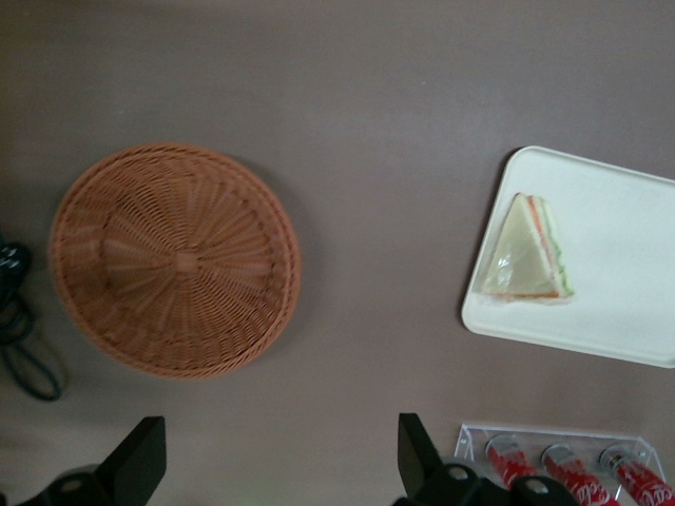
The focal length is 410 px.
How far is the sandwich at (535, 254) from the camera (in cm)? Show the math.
Real size ≈ 9.3 cm
Edge pixels: (497, 240), (564, 266)
Size in the image = √((564 − 497)² + (266 − 240)²) = 72 px
Distance = focal length × real size / size in the image = 410 × 9.3 / 72 = 53.0 cm
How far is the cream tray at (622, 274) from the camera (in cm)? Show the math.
Real size ≈ 27.2 cm
Edge pixels: (565, 349), (599, 162)
Size in the image = √((599 − 565)² + (349 − 162)²) = 190 px
Distance = focal length × real size / size in the image = 410 × 27.2 / 190 = 58.7 cm
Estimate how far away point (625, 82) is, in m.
0.52
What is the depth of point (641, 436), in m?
0.66
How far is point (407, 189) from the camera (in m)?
0.54
